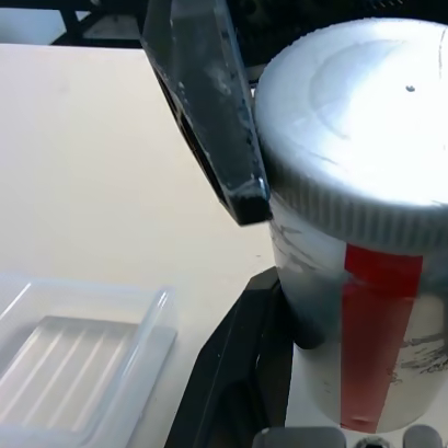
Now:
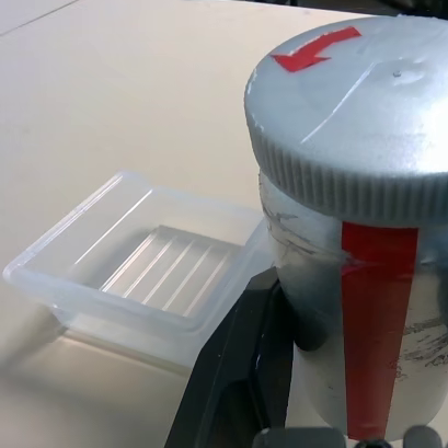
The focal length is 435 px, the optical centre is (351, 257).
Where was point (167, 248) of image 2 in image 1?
[58, 338]
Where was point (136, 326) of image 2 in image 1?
out of view
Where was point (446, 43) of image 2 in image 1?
moved
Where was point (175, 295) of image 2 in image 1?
[70, 393]
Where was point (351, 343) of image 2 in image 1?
on the gripper
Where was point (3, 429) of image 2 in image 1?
out of view
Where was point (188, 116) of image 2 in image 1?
[70, 187]
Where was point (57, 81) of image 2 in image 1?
out of view
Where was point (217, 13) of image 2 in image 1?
[93, 65]
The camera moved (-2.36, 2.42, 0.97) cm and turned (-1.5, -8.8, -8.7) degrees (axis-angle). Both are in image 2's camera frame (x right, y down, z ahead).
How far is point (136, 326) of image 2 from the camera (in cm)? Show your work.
In image 1: out of view, so can't triangulate
Depth ≈ 18.5 cm
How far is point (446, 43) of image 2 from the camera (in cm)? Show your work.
In image 1: it moved, so can't triangulate
Depth ≈ 8.3 cm
